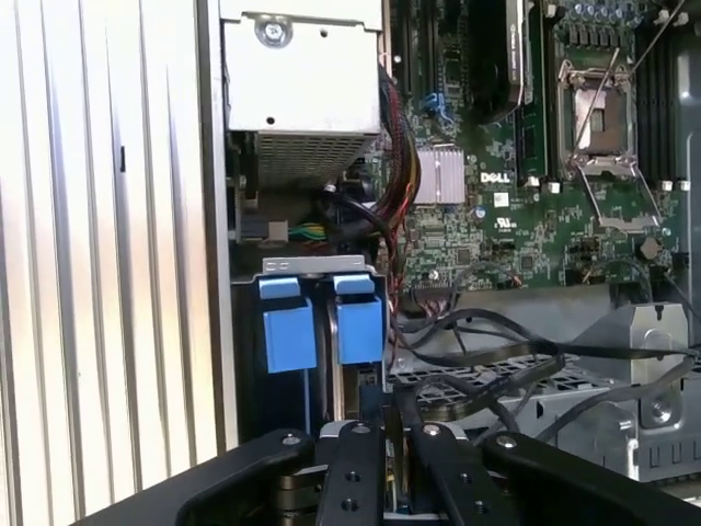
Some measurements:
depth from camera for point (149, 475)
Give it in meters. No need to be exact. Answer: I'd estimate 0.31m.
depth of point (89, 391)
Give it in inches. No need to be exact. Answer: I'd estimate 12in.
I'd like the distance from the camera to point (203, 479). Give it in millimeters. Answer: The camera is 86mm from point (203, 479).
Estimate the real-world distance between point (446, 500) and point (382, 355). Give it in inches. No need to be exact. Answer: The distance is about 5in.
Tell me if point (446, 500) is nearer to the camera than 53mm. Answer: nope
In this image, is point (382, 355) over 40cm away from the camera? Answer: nope
